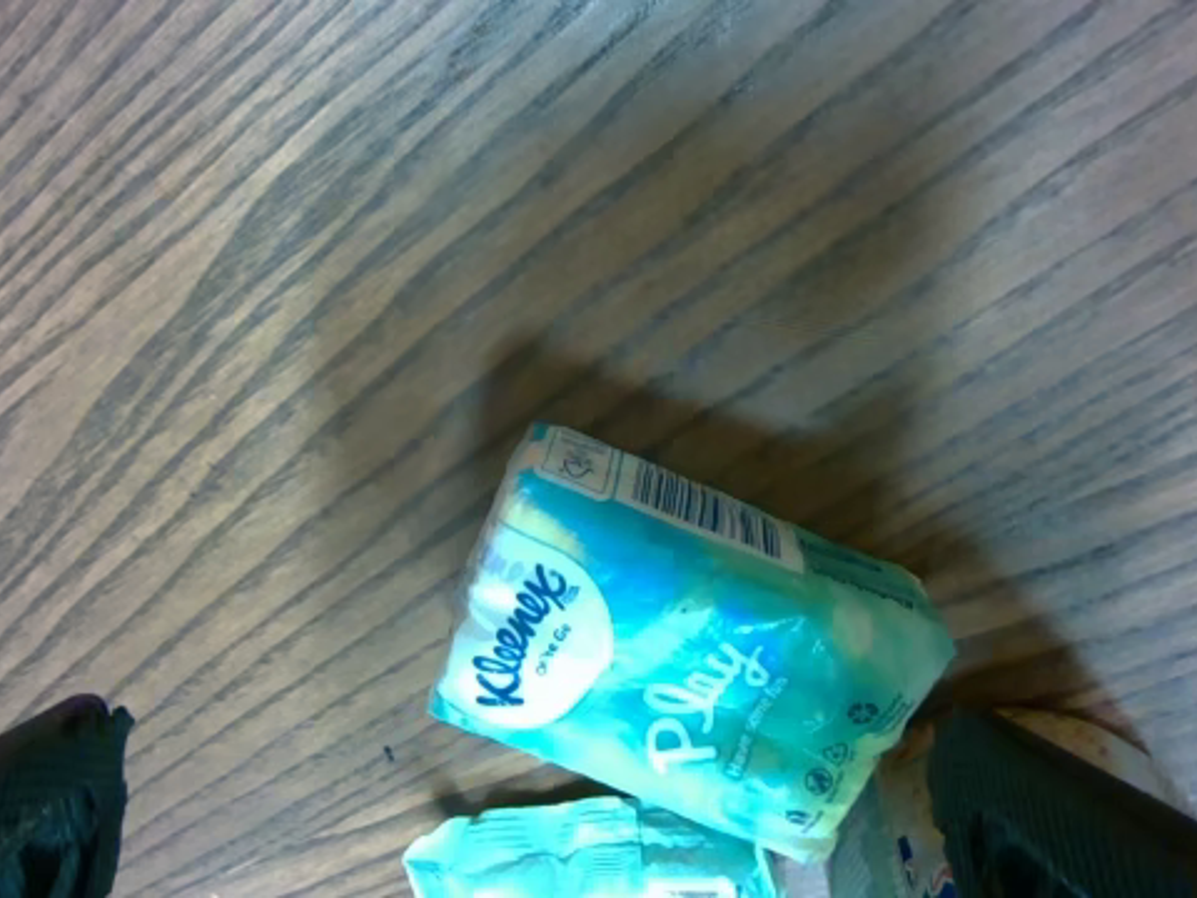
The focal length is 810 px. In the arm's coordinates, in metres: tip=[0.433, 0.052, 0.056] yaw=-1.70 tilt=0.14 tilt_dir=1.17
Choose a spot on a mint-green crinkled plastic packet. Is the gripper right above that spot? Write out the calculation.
Mint-green crinkled plastic packet: pixel (694, 652)
Going straight down, the gripper lands at: (574, 595)
Error right in the picture ≈ 0.019 m
Error up in the picture ≈ -0.008 m
Picture right, in the arm's axes = (cos(yaw), sin(yaw)) = (cos(-1.70), sin(-1.70)) = (-0.129, -0.992)
Picture up, in the arm's axes = (-sin(yaw), cos(yaw)) = (0.992, -0.129)
Move = error right × picture right + error up × picture up = 0.019 × (-0.129, -0.992) + (-0.008) × (0.992, -0.129) = (-0.010, -0.018) m
Goal = tip + move = (0.433, 0.052) + (-0.010, -0.018) = (0.423, 0.034) m
Length of the move = √((-0.010)² + (-0.018)²) = 0.021 m
Lined up (within 0.02 m)? 0.021 ≥ 0.02, so no
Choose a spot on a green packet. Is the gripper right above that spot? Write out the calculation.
Green packet: pixel (599, 846)
Going straight down, the gripper lands at: (574, 595)
Error right in the picture ≈ 0.005 m
Error up in the picture ≈ -0.076 m
Picture right, in the arm's axes = (cos(yaw), sin(yaw)) = (cos(-1.70), sin(-1.70)) = (-0.129, -0.992)
Picture up, in the arm's axes = (-sin(yaw), cos(yaw)) = (0.992, -0.129)
Move = error right × picture right + error up × picture up = 0.005 × (-0.129, -0.992) + (-0.076) × (0.992, -0.129) = (-0.076, 0.005) m
Goal = tip + move = (0.433, 0.052) + (-0.076, 0.005) = (0.357, 0.057) m
Length of the move = √((-0.076)² + 0.005²) = 0.076 m
Lined up (within 0.02 m)? 0.076 ≥ 0.02, so no
